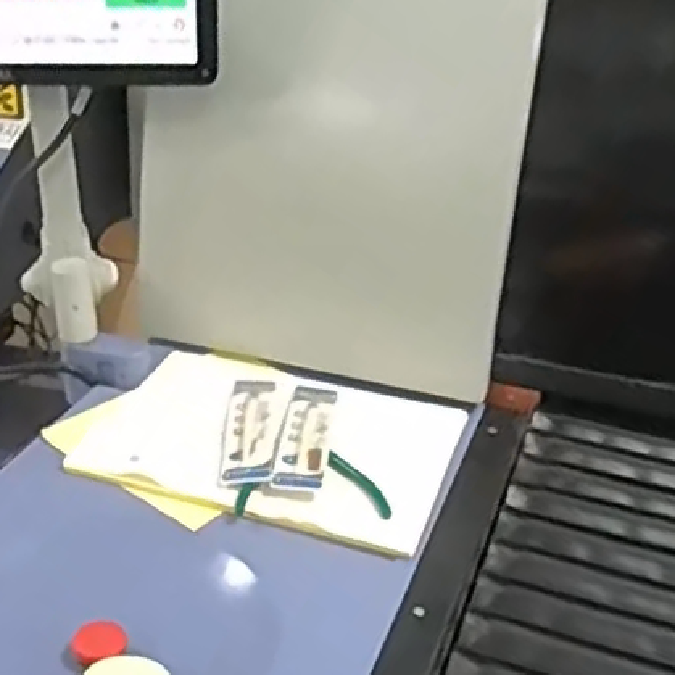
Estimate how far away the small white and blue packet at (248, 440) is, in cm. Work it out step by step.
Endpoints: (254, 380), (241, 488)
Physical size ≈ 10.0 cm
Apparent size = sqrt((254 - 241)^2 + (488 - 380)^2) = 109 px
Focal length ≈ 960 px
Distance from the camera = focal length * physical size / apparent size = 960 * 10.0 / 109 = 88.1 cm
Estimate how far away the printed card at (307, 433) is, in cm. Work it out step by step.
Endpoints: (316, 386), (293, 493)
Physical size ≈ 9.9 cm
Apparent size = sqrt((316 - 293)^2 + (493 - 386)^2) = 109 px
Distance from the camera = focal length * physical size / apparent size = 960 * 9.9 / 109 = 87.2 cm
